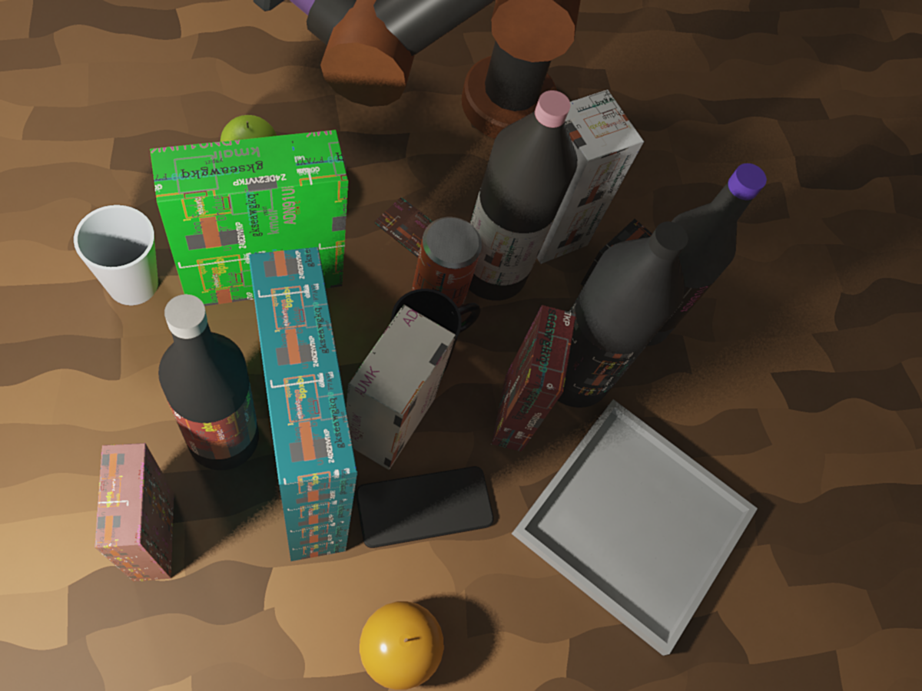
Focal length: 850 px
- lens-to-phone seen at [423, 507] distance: 92.4 centimeters
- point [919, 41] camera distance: 137.2 centimeters
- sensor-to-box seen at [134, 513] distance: 72.2 centimeters
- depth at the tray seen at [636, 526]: 95.6 centimeters
